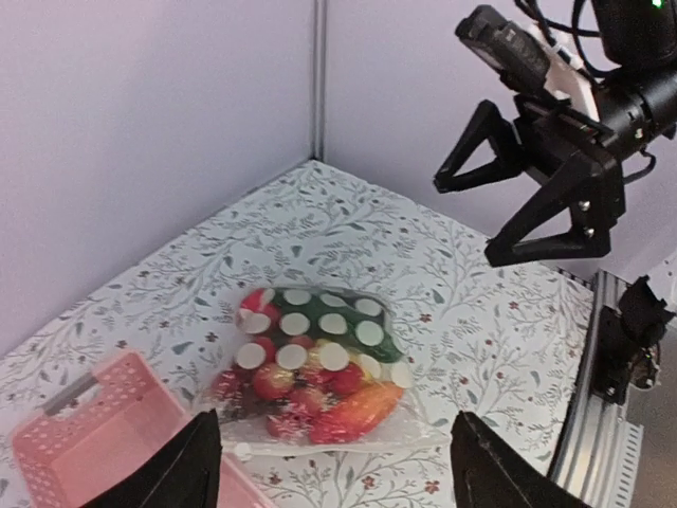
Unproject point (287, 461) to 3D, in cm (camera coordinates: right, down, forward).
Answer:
(-5.4, 24.0, 35.7)

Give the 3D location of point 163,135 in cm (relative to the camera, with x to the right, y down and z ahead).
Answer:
(-29.1, -19.2, 54.4)

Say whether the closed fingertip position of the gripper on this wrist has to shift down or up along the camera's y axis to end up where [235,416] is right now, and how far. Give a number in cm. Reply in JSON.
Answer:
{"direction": "down", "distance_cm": 11.1}

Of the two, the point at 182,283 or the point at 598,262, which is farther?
the point at 598,262

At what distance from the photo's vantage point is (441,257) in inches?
24.59

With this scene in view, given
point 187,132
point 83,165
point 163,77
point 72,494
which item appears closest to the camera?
point 72,494

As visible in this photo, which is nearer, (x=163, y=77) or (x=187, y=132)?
(x=163, y=77)

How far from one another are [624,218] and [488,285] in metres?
0.326

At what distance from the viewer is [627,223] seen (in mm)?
543

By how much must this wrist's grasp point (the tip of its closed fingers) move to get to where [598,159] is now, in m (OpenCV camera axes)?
(0.144, -0.101, 0.064)

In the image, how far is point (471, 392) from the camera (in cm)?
42.9

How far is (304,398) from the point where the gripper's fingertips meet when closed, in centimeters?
24.8

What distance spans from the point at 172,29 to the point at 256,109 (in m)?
0.259

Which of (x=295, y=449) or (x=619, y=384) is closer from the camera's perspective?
(x=295, y=449)

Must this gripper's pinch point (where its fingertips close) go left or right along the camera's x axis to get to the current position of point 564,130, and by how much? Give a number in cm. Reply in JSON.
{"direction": "right", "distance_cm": 14.3}

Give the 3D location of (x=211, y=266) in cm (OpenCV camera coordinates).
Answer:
(-21.0, 2.9, 58.6)

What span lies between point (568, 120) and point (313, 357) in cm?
29.4

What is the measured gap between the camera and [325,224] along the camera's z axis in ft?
2.227

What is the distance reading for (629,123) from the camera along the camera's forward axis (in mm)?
166

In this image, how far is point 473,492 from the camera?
0.248 ft

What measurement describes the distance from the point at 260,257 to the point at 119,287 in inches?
10.06

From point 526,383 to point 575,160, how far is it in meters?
0.382

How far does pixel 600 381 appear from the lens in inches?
16.33

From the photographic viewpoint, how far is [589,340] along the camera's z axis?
19.02 inches

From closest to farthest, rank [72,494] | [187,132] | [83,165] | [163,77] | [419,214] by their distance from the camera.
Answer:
1. [72,494]
2. [83,165]
3. [163,77]
4. [187,132]
5. [419,214]

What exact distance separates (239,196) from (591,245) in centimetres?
68.8

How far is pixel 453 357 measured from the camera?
1.543 feet
